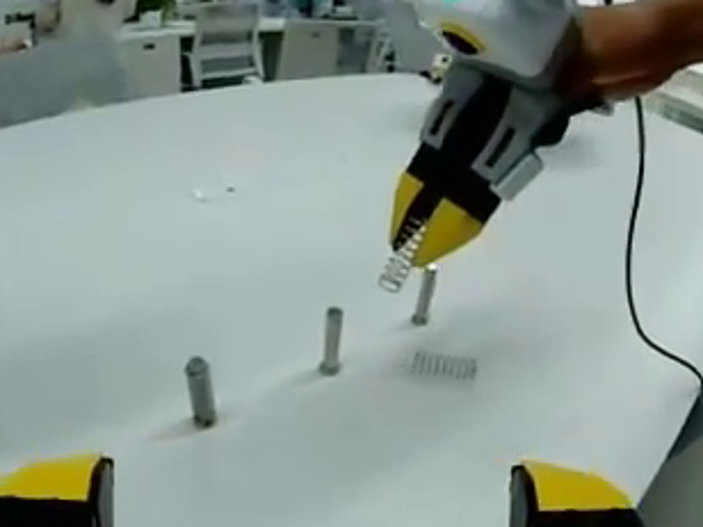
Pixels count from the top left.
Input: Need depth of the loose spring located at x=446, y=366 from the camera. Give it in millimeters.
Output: 387 mm
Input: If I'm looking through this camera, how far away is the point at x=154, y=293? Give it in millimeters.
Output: 432 mm
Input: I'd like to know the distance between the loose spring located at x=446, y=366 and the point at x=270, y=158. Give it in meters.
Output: 0.490 m
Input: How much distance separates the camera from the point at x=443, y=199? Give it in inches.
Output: 11.0 in
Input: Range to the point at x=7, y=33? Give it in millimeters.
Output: 4149 mm
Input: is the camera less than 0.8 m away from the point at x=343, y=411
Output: Yep
